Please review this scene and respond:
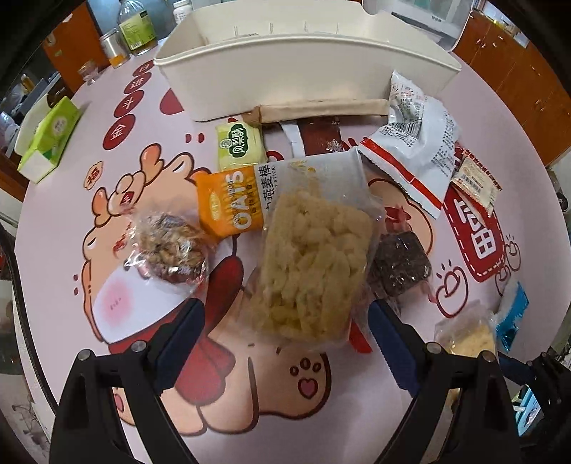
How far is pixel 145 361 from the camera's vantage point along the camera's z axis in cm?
6.0

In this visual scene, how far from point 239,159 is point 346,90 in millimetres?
128

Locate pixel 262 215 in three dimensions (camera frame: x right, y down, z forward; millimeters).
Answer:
(-14, -17, 139)

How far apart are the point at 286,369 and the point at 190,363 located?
0.068 metres

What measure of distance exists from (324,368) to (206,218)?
5.08 inches

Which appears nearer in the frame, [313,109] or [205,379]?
[205,379]

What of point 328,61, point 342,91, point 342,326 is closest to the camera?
point 342,326

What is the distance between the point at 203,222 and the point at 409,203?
16.4cm

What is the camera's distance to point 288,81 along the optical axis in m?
0.155

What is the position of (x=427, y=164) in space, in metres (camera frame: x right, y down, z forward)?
(0.112, -0.061, 0.137)

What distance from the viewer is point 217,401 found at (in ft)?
0.396

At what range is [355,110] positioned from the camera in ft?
0.489

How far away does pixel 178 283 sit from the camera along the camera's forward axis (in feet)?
0.426

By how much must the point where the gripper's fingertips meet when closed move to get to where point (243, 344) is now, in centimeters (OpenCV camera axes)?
(-2.7, 3.4, 0.3)

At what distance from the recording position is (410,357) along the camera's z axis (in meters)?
0.062

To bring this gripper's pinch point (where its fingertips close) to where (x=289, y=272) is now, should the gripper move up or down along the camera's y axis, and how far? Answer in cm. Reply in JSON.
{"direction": "up", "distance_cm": 1.9}

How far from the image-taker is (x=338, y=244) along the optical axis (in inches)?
4.49

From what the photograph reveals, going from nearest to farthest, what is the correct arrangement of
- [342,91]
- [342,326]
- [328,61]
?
1. [342,326]
2. [328,61]
3. [342,91]

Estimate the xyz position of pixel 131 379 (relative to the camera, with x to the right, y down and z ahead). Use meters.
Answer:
(-0.050, 0.045, 0.048)

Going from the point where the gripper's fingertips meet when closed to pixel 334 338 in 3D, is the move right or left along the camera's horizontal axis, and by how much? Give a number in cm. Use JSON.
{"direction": "right", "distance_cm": 2.8}

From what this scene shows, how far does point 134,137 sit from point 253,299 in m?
0.231

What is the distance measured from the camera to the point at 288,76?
0.489 feet

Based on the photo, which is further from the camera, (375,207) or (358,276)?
(375,207)

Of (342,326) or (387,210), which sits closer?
(342,326)

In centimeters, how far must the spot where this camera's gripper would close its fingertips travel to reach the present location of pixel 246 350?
4.5

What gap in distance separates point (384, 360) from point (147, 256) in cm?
17.9

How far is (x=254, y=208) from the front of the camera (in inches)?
5.45
